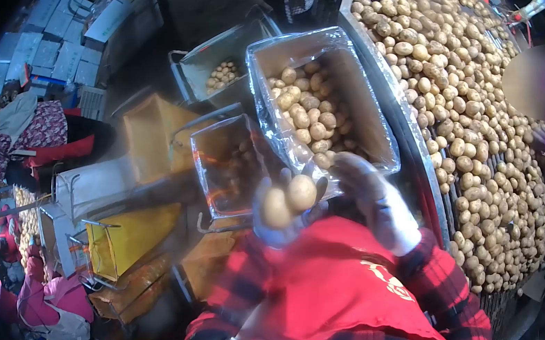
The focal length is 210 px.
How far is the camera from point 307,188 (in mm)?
341

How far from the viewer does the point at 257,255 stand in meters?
0.358

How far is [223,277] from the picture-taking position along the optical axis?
0.355 meters

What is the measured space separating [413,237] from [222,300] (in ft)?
1.120

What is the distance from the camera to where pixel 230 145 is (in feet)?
3.708

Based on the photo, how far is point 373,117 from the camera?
492 millimetres

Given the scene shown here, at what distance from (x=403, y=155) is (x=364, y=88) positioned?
223 mm

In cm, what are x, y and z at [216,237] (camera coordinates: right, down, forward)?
(-20.2, 23.7, 71.3)

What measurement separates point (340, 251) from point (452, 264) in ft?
0.695

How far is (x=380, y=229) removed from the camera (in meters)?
0.270

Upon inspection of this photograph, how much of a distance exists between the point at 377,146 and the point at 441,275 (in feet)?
1.212

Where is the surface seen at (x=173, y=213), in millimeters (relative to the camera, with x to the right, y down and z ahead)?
(-671, 273, 1302)

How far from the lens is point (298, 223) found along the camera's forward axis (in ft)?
1.217

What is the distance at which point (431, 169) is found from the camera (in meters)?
0.406

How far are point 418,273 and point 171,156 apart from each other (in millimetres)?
686

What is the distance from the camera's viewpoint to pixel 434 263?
21.9 centimetres

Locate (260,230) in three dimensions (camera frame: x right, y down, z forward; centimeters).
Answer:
(-2.3, 11.1, 38.4)
